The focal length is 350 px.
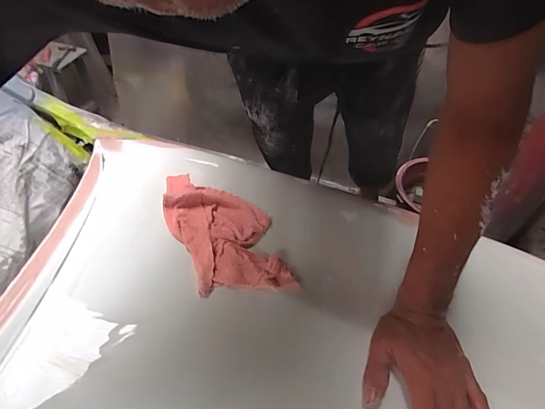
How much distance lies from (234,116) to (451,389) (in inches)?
79.03

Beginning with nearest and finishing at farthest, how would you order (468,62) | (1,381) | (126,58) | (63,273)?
(468,62)
(1,381)
(63,273)
(126,58)

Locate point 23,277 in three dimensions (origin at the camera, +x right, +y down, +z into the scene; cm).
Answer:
(-28.7, 8.5, 42.4)

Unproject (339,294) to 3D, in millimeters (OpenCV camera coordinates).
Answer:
(90, 119, 467)

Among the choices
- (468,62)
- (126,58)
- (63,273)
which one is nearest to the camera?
(468,62)

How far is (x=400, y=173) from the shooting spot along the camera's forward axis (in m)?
1.080

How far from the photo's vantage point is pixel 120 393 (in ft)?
1.324

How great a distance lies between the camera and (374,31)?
0.981ft

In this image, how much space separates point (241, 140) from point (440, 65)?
4.451 feet

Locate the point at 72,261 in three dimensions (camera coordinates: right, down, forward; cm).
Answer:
(-24.4, 7.0, 44.6)

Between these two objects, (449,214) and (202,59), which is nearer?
(449,214)

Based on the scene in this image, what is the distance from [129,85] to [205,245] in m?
1.849

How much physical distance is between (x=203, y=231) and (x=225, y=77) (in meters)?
1.826

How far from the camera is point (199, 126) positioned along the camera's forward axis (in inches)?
84.31

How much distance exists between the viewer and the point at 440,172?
356mm

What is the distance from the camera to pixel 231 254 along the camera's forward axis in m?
0.464

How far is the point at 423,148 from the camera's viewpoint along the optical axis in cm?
107.8

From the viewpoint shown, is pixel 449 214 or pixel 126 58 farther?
pixel 126 58

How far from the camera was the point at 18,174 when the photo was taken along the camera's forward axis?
1.756 feet

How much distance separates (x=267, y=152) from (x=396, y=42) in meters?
0.690

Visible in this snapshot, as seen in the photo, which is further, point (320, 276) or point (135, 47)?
point (135, 47)

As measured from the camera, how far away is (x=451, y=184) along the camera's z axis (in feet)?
1.138

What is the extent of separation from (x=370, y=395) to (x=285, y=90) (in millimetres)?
529
